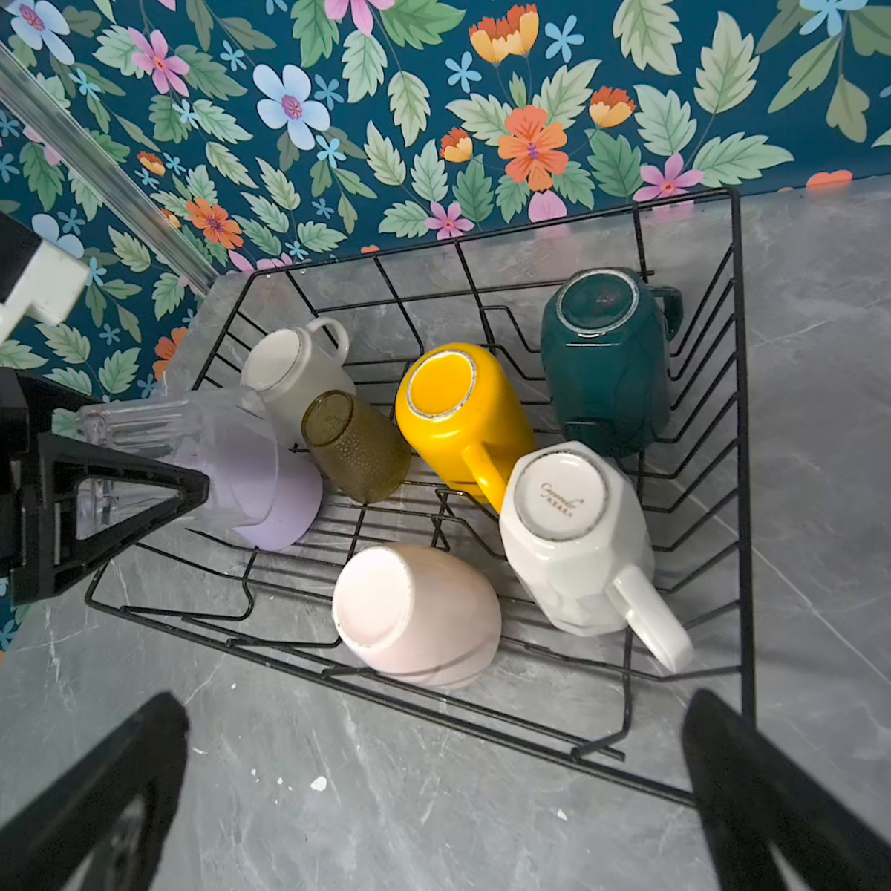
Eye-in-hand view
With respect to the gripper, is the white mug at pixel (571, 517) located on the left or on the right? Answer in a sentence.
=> For alignment with the white mug at pixel (571, 517), the direction of travel is right.
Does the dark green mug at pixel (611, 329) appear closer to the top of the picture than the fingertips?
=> Yes.
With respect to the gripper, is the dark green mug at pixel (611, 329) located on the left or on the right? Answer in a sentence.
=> For alignment with the dark green mug at pixel (611, 329), the direction of travel is right.
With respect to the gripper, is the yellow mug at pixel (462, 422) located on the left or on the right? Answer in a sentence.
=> For alignment with the yellow mug at pixel (462, 422), the direction of travel is right.
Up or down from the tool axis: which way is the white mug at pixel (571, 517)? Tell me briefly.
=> It's down.
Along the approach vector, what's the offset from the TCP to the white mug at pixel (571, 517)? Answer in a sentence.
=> The forward offset of the white mug at pixel (571, 517) from the gripper's fingertips along the gripper's axis is 13.6 cm.
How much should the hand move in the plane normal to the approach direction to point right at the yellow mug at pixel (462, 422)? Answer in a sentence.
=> It's 2.6 cm to the right and 4.5 cm down in the gripper's frame.
